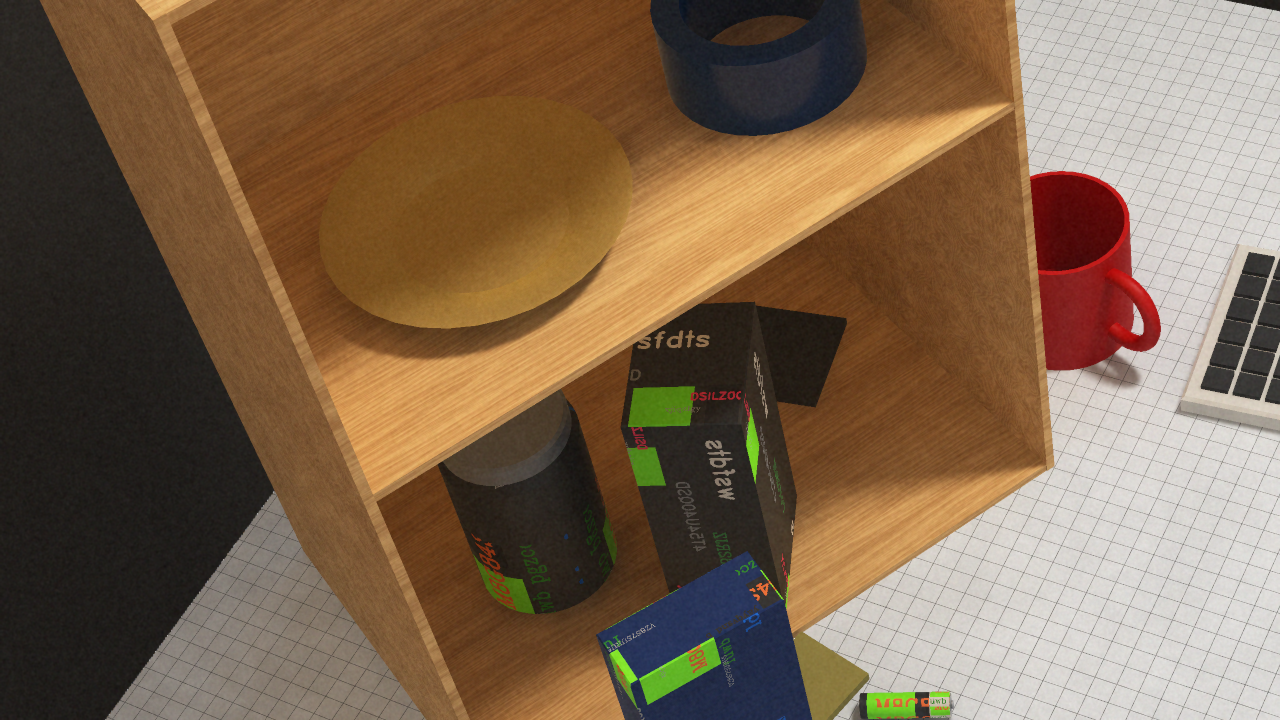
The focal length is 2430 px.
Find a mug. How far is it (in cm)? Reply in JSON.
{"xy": [1094, 290], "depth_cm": 143.3}
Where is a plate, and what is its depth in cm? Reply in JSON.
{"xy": [475, 212], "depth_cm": 122.5}
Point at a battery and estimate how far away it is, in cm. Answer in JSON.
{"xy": [906, 705], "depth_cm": 133.2}
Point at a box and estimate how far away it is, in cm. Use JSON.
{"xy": [710, 445], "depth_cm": 128.2}
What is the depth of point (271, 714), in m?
1.42
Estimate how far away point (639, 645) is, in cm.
119.0
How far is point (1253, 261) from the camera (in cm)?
148.9
